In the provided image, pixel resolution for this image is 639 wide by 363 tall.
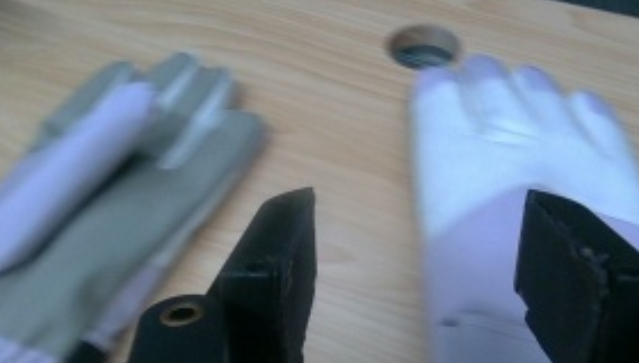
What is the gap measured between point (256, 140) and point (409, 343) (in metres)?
0.137

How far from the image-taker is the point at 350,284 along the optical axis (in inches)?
9.04

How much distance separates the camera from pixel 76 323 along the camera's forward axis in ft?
0.668

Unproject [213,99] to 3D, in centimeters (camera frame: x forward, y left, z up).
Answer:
(29.1, 5.9, 4.6)

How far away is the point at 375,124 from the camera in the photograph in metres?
0.292

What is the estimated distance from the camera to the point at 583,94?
252 mm

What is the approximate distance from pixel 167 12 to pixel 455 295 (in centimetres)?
31.0

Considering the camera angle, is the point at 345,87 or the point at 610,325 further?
the point at 345,87

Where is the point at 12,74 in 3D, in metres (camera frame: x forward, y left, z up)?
(0.359, 0.205, 0.072)

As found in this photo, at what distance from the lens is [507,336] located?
166mm

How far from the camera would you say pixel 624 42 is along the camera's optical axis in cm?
31.5

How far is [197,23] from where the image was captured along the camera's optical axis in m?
0.374

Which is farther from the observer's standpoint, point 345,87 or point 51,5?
point 51,5

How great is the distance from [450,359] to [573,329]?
0.342 feet

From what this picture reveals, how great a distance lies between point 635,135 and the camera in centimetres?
26.5

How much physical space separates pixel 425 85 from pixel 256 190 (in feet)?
0.352

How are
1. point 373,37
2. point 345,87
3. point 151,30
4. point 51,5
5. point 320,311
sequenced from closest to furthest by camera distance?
point 320,311 → point 345,87 → point 373,37 → point 151,30 → point 51,5

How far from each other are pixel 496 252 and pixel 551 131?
7.6 cm

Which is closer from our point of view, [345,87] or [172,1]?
[345,87]

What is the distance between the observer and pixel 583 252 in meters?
0.072

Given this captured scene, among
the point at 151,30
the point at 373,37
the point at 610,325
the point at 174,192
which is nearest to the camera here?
the point at 610,325

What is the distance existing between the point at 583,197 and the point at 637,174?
35 millimetres

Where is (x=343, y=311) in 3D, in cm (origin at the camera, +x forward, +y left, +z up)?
(22.2, -1.1, -5.9)
